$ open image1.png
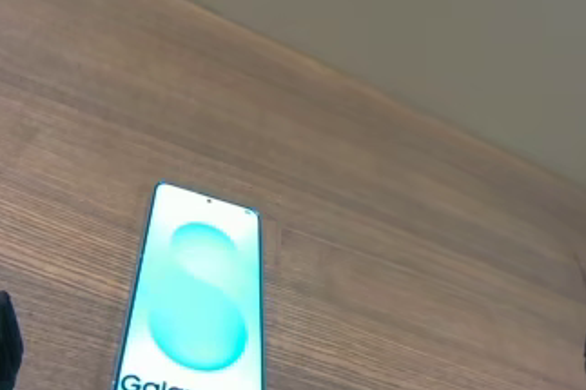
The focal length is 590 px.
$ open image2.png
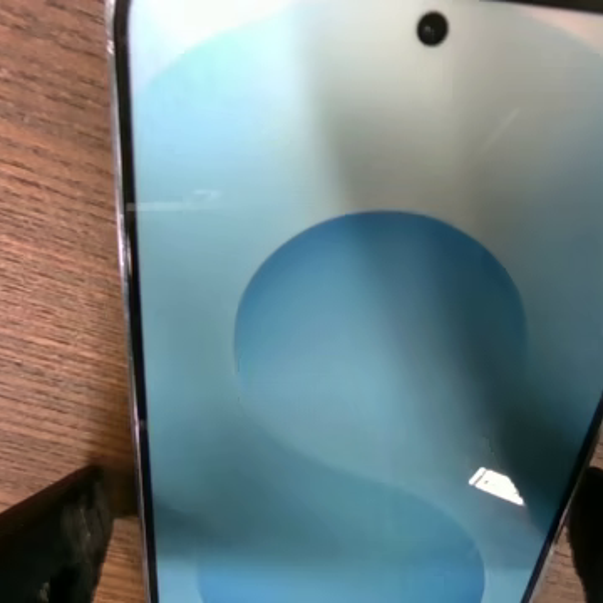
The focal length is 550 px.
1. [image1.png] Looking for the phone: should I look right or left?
left
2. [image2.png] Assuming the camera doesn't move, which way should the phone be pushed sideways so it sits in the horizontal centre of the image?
left
